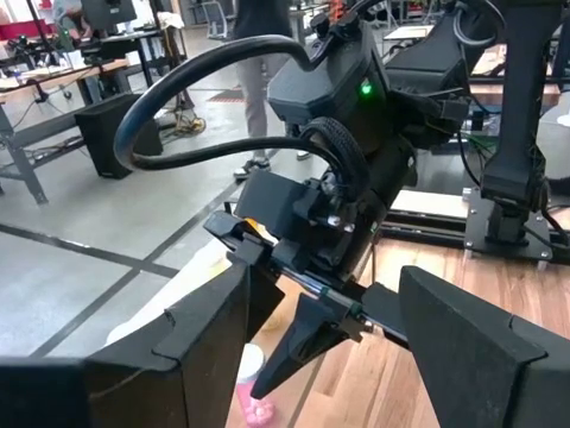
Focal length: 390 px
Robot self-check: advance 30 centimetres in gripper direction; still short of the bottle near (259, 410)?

no

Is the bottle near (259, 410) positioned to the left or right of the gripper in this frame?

left

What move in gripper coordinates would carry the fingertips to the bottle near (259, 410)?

left by 3.9 centimetres, down by 17.8 centimetres, forward by 12.3 centimetres

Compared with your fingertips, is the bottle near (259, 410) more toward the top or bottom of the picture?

bottom

